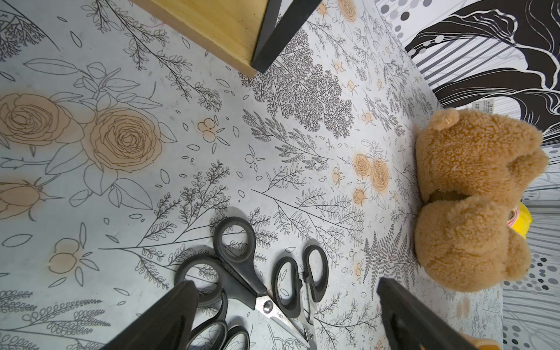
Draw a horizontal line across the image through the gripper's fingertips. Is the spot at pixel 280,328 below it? yes
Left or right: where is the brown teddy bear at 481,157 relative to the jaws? right
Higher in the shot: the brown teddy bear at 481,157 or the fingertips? the brown teddy bear at 481,157
